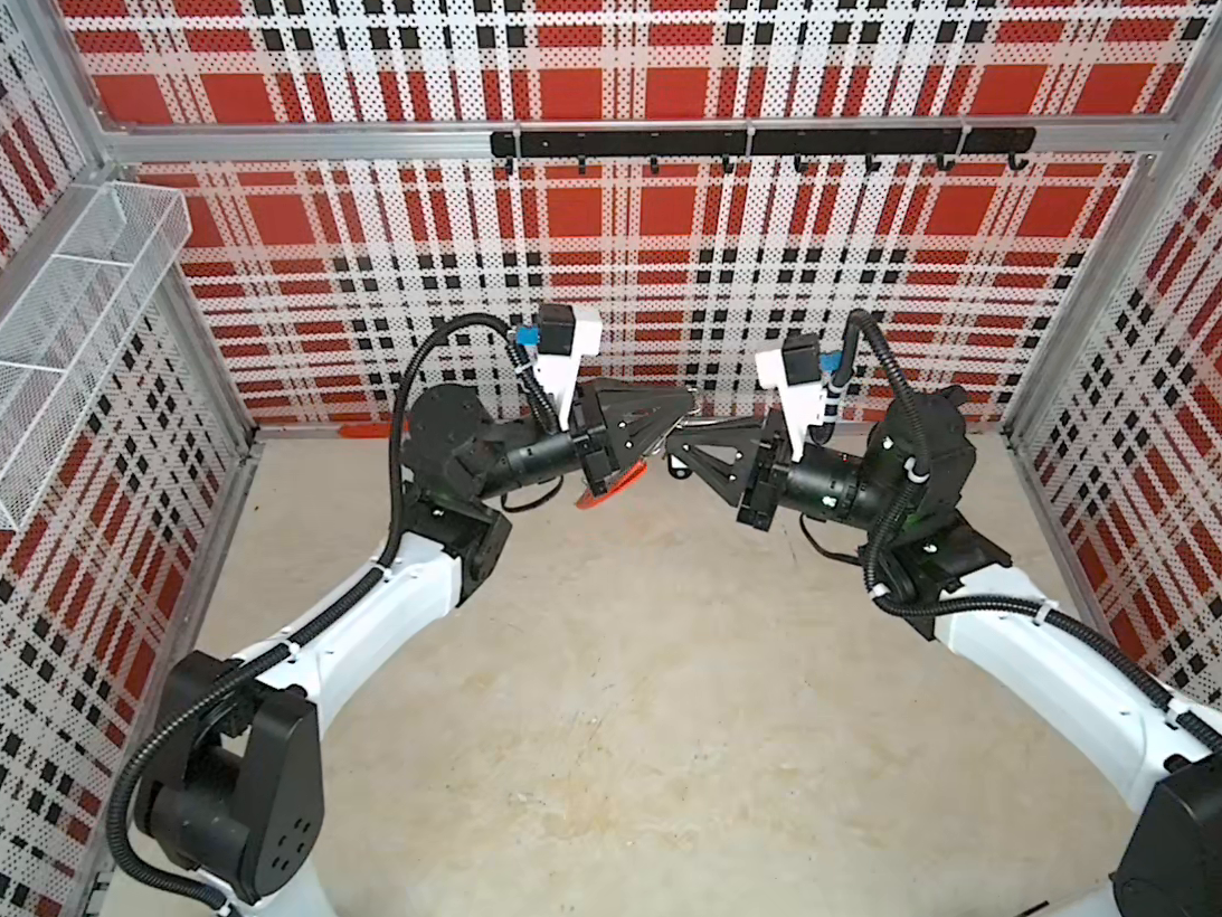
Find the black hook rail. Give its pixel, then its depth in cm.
(869, 143), 91.7 cm
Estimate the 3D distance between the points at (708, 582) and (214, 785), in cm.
68.6
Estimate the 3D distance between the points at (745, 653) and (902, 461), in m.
0.471
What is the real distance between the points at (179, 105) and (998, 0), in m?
0.878
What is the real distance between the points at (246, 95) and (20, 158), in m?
0.231
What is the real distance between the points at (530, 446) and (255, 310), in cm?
66.8
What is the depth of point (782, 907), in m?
0.819
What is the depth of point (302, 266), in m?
1.073
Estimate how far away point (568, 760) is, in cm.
91.4
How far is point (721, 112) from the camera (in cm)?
92.3
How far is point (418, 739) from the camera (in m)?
0.934
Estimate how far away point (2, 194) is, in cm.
79.5
